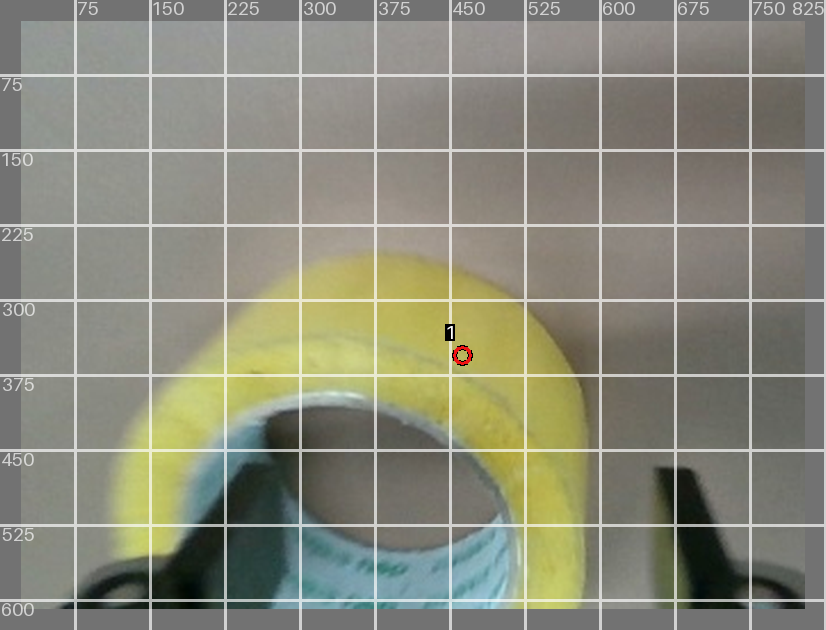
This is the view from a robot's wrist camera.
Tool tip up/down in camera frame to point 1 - Up
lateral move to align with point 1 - 0.4 cm to the left
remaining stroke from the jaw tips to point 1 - 2.3 cm
